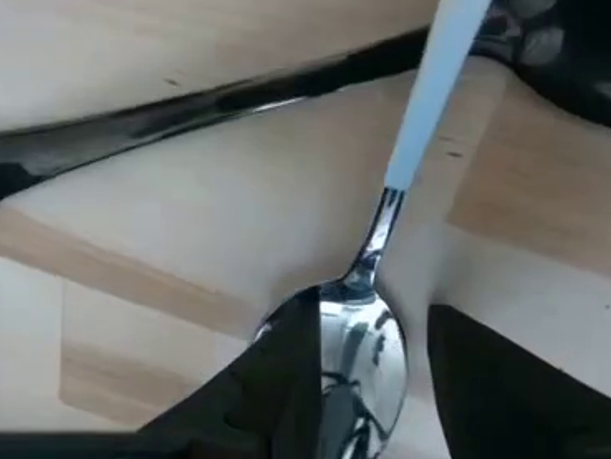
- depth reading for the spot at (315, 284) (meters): 0.099
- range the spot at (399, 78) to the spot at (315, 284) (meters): 0.039
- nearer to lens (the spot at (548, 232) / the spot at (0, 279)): spot at (548, 232)
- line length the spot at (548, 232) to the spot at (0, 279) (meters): 0.108
